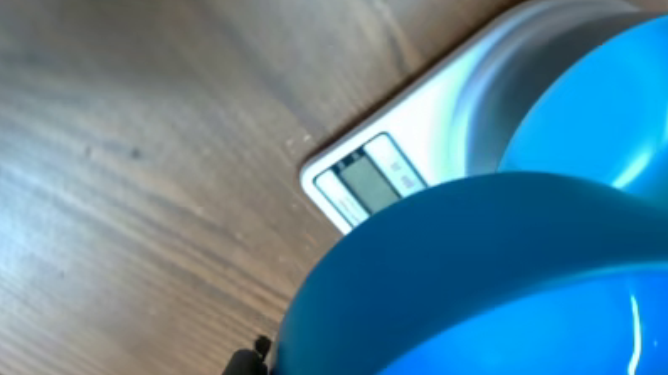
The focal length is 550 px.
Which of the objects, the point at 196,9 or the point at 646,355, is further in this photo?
the point at 196,9

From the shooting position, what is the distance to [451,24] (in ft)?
1.081

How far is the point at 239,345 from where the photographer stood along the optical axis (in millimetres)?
401

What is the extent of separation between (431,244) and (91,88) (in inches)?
10.34

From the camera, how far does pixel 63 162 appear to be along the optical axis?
305 mm

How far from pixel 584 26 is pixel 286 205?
0.194m

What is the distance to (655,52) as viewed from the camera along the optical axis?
0.313 metres

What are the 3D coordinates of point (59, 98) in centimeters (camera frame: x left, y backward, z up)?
(15.2, -28.9, 5.0)

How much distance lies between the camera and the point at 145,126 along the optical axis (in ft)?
1.015

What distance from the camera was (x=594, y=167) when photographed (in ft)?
1.161

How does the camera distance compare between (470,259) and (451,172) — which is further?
(451,172)

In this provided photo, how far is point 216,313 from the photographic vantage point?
38.2 cm

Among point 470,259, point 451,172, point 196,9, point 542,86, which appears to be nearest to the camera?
point 470,259

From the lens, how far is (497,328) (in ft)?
0.361

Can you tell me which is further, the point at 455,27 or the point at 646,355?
the point at 455,27

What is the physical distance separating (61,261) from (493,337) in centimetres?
30.3

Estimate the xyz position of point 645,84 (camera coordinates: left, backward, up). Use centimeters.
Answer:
(-17.7, -33.0, 5.9)

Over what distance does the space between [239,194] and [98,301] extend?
0.122 m

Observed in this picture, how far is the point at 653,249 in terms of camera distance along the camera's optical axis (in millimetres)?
72

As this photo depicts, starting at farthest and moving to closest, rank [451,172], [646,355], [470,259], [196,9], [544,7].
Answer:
[451,172], [544,7], [196,9], [646,355], [470,259]

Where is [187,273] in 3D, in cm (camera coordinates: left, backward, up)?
(9.9, -36.1, -5.8)

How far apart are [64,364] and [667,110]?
1.381ft

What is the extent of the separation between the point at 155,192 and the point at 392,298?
0.913ft
